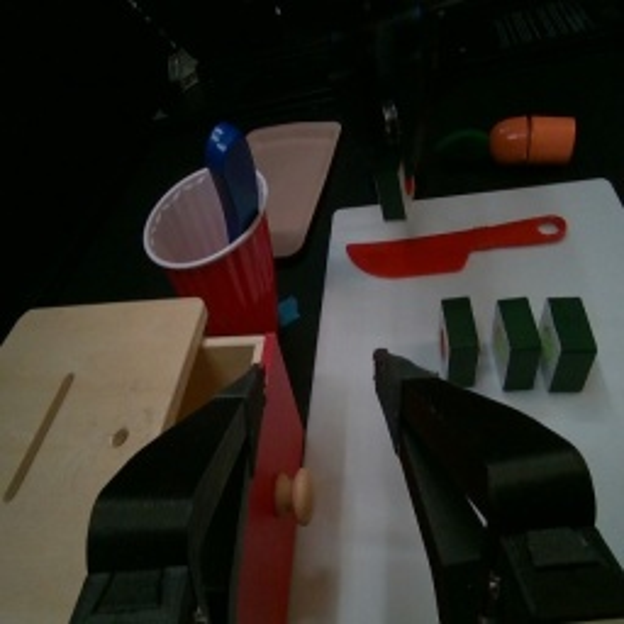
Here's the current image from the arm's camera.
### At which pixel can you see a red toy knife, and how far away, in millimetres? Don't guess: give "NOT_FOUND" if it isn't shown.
(452,244), 339 millimetres

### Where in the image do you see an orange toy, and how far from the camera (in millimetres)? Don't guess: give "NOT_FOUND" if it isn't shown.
(530,135), 359 millimetres

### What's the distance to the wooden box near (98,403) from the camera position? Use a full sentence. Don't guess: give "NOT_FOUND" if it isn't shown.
The photo places the wooden box near (98,403) at a depth of 201 millimetres.

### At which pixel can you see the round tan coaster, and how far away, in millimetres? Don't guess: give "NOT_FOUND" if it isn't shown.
NOT_FOUND

